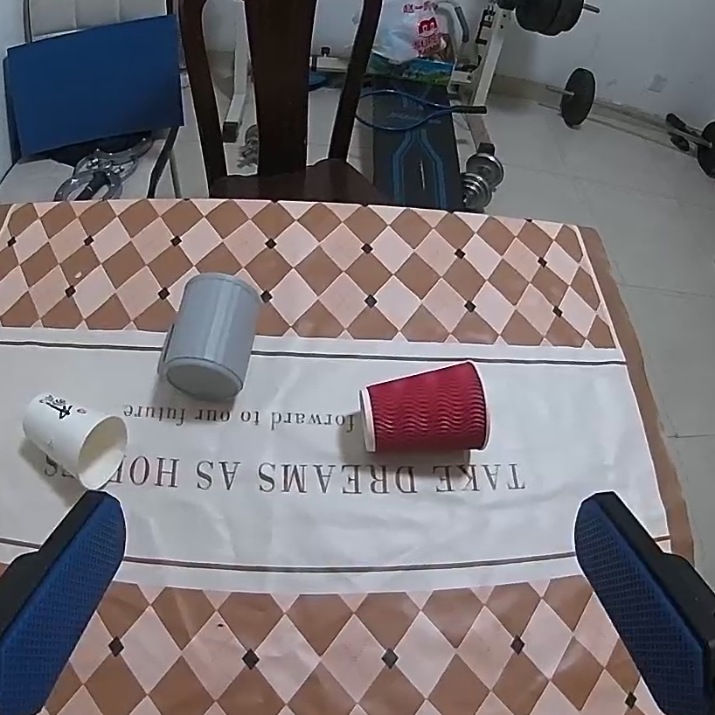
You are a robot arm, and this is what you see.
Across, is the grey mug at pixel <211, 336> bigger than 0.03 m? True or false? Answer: True
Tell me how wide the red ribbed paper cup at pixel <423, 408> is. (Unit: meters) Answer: 0.073 m
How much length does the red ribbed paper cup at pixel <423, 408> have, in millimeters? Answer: 111 mm
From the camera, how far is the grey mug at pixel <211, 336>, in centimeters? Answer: 48.1 cm
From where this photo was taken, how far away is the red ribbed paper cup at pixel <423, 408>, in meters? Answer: 0.473 m
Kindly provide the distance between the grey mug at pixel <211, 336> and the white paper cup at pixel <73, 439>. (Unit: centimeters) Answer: 15.8 cm
